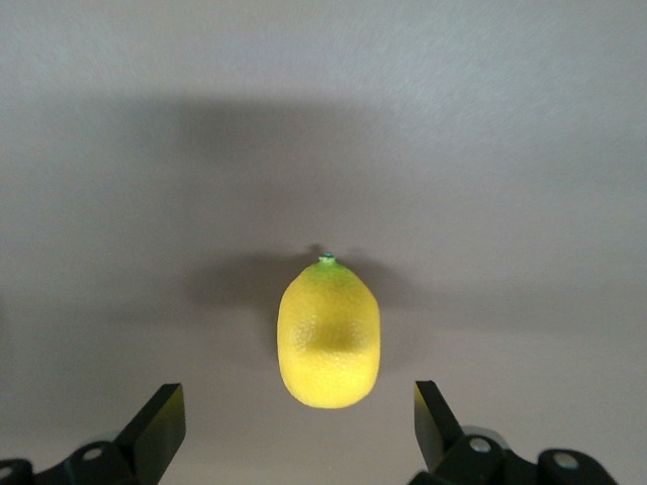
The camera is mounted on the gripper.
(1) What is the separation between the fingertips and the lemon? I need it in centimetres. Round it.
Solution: 4
